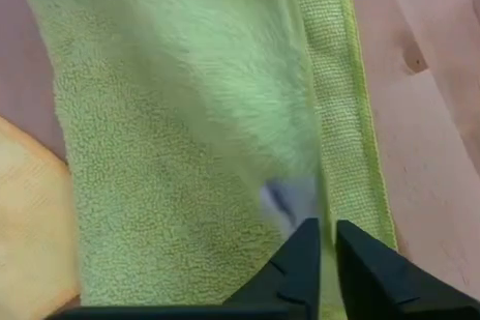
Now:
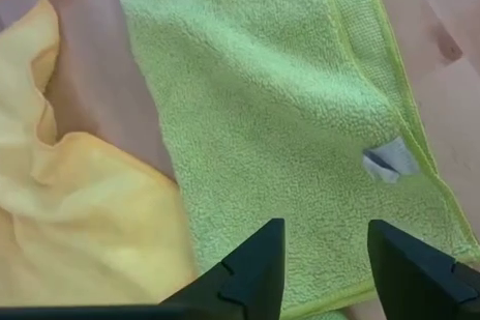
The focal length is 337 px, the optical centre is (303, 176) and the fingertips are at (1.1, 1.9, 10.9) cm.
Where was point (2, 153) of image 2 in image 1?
out of view
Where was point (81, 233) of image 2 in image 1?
out of view
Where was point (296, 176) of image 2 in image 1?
[224, 178]
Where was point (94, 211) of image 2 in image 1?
out of view
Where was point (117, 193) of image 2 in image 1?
out of view
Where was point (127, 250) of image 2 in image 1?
out of view
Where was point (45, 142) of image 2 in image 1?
out of view
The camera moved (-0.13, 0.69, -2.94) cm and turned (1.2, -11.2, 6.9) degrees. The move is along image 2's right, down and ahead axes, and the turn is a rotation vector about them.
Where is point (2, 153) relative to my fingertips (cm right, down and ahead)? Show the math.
In image 1: out of view, so can't triangulate
Depth by eye ≈ 23.0 cm
Right of the camera ≈ -20.8 cm
Down from the camera ≈ -1.5 cm
Offset = (right, down, depth) − fingertips = (-20.8, -1.5, 23.0) − (1.1, 1.9, 10.9) = (-21.9, -3.4, 12.1) cm
Would closing now pinch that exact spot? no
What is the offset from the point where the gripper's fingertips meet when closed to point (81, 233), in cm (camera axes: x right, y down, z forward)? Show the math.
In image 1: out of view, so can't triangulate
Depth by eye ≈ 22.2 cm
Right of the camera ≈ -14.8 cm
Down from the camera ≈ 3.8 cm
Offset = (right, down, depth) − fingertips = (-14.8, 3.8, 22.2) − (1.1, 1.9, 10.9) = (-15.9, 1.9, 11.3) cm
Would closing now pinch that exact spot? no
